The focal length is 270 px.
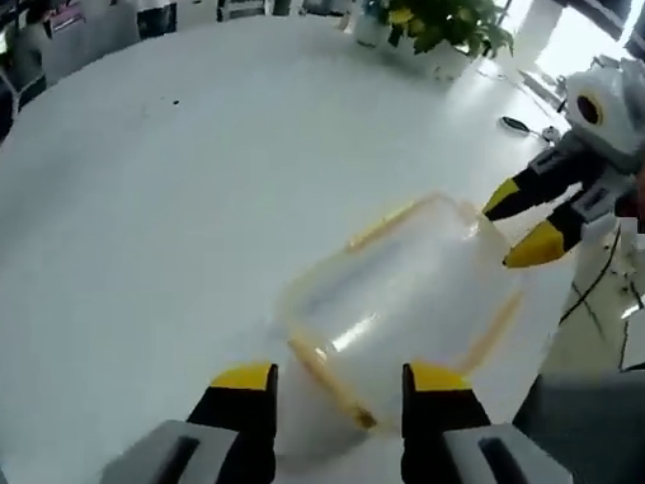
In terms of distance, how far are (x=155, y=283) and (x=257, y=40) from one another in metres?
0.682

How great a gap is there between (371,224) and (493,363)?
0.619 feet

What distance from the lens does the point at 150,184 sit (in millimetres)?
259

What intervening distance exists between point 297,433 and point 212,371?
78mm

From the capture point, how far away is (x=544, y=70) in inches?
101.70

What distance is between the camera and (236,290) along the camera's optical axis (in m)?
0.213

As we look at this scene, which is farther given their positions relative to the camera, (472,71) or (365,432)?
(472,71)

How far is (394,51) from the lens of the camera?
0.610 meters

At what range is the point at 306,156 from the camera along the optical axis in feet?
1.022

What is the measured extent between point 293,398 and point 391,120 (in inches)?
15.88

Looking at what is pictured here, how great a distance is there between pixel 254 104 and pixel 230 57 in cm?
25.3

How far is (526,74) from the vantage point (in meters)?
1.930

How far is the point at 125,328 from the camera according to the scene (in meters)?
0.177

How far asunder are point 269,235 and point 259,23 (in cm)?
90.0

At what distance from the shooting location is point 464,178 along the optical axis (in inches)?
13.41

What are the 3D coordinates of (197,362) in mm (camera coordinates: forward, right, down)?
(177, -98, 92)

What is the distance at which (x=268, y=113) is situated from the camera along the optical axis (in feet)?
1.159

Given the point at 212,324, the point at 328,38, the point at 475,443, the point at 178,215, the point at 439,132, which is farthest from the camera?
the point at 328,38

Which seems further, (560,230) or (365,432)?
(365,432)

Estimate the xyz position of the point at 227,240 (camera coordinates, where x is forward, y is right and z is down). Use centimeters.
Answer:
(23.7, -8.7, -0.1)

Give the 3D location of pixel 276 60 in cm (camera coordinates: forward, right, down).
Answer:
(47.8, -10.8, -38.8)

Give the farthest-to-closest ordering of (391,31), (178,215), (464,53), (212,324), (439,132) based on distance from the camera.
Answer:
1. (391,31)
2. (464,53)
3. (439,132)
4. (178,215)
5. (212,324)

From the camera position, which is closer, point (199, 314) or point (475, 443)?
point (475, 443)
